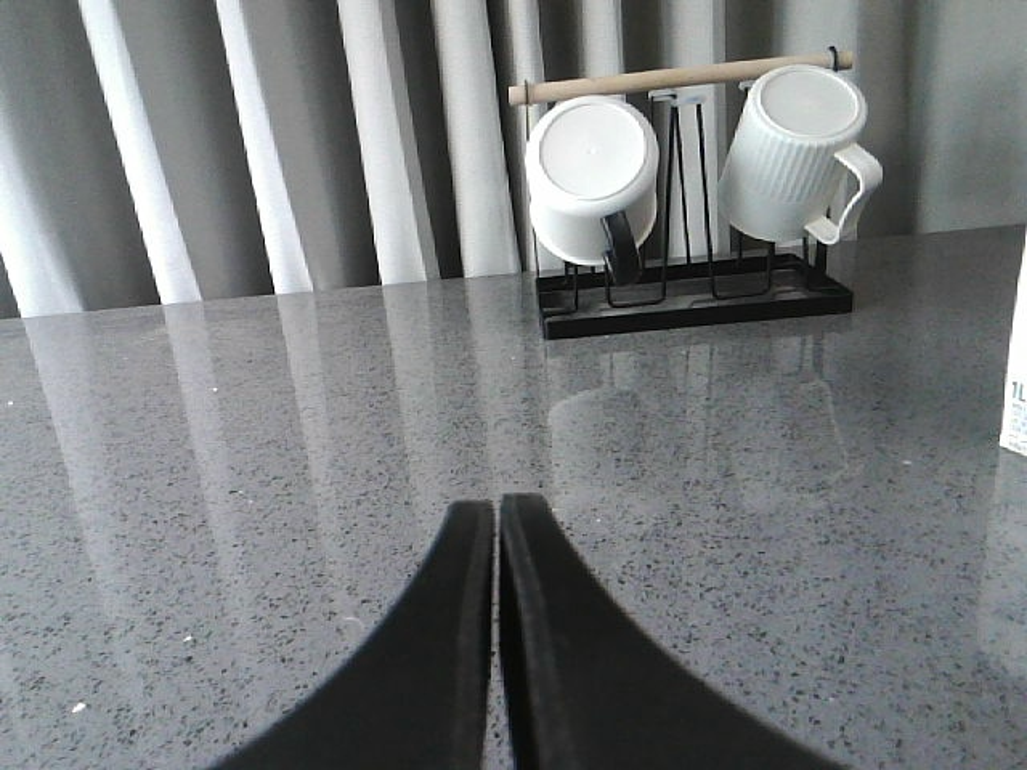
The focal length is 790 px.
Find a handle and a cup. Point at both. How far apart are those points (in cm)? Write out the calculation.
Handle: at (864, 167), depth: about 49.5 cm
Cup: at (793, 151), depth: about 50.4 cm
Gap across the image: about 4.2 cm
Depth gap = 50.4 - 49.5 = 0.9 cm
Straight-line distance = sqrt(gap across the image^2 + depth gap^2) = sqrt(4.2^2 + 0.9^2) = 4.3 cm
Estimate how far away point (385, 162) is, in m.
0.724
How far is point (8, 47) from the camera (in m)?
0.699
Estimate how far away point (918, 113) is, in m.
0.722
